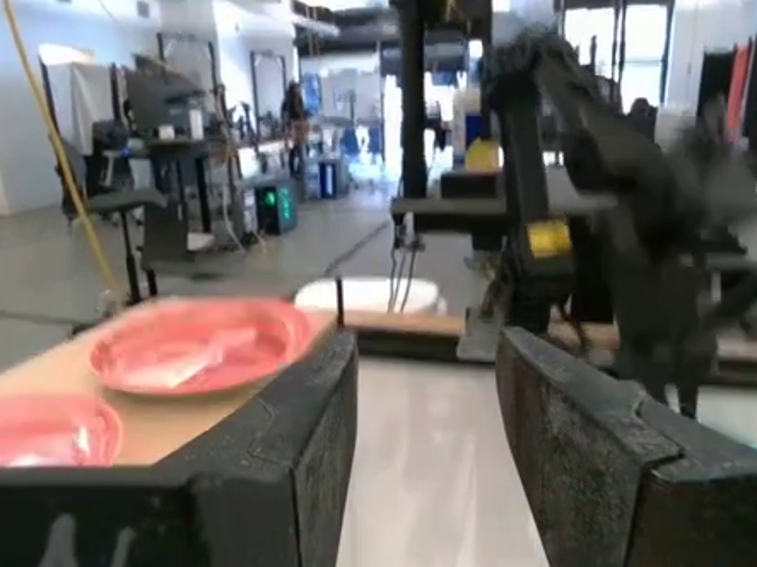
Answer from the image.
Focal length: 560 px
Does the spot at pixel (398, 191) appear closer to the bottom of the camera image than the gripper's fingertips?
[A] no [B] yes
[A] no
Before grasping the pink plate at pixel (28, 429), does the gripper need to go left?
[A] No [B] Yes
[B] Yes
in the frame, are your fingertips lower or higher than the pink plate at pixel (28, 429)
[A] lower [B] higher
[B] higher
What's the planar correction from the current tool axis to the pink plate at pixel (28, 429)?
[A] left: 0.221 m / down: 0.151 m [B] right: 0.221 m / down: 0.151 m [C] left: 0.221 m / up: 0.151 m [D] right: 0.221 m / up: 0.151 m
[A] left: 0.221 m / down: 0.151 m
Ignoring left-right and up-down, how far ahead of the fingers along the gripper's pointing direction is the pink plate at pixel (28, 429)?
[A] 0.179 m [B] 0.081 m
[A] 0.179 m
